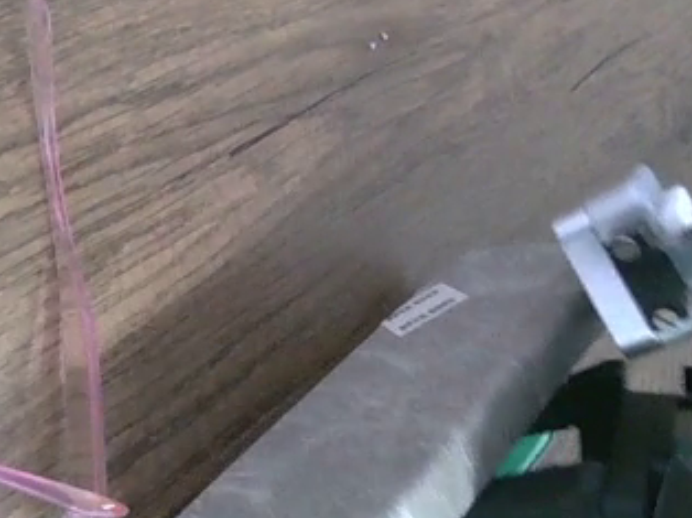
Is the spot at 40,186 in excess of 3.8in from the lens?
Yes
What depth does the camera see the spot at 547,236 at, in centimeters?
38.3cm
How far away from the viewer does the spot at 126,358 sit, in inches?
10.0in
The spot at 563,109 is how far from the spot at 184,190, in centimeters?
20.3cm
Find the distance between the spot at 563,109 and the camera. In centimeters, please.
40.2cm
